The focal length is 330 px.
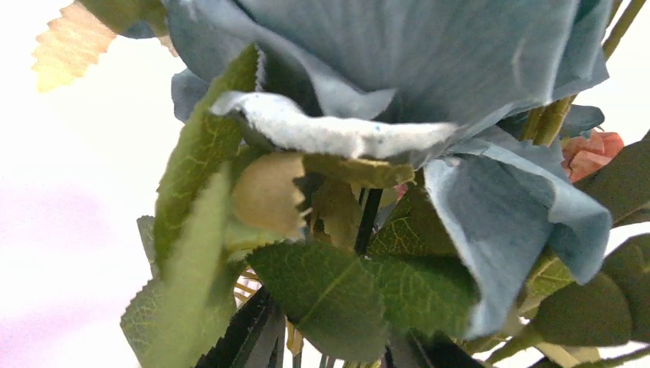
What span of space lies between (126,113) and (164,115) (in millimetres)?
37

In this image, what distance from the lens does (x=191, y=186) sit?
6.7 cm

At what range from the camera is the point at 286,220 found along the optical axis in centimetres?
6.6

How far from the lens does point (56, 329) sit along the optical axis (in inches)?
11.91

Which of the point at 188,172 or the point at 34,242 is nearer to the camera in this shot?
the point at 188,172

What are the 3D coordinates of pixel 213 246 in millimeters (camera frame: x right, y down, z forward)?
(-23, 13, 68)

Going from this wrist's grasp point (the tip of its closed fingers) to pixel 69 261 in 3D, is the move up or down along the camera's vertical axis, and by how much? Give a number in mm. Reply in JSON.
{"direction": "down", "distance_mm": 36}

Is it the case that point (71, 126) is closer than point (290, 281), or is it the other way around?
point (290, 281)

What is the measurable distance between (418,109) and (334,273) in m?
0.041

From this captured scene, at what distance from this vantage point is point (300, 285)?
7.1 cm

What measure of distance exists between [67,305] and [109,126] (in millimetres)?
172

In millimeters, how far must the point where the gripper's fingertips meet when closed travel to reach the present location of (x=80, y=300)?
332

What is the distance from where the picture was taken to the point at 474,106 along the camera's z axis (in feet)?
0.233

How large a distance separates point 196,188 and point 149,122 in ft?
0.960

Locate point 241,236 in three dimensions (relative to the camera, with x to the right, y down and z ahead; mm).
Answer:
(-18, 11, 70)

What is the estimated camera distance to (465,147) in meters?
0.075

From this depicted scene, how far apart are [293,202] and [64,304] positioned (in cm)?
35.1

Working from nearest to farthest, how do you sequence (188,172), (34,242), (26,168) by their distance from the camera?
1. (188,172)
2. (26,168)
3. (34,242)

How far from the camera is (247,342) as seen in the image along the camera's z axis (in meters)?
0.061

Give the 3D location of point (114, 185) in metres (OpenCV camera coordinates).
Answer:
(-0.197, 0.003, 0.307)

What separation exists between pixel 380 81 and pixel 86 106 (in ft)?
0.942

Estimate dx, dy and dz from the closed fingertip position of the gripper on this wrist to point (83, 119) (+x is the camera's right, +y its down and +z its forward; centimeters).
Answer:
(-20.0, -8.6, 17.3)

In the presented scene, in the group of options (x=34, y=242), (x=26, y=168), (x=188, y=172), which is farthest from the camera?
(x=34, y=242)

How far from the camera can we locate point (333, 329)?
7.3 cm

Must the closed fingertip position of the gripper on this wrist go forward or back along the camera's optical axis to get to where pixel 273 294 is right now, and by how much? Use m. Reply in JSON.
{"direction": "back", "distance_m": 0.020}

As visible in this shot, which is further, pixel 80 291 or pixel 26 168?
pixel 80 291

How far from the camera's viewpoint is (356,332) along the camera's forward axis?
71 mm
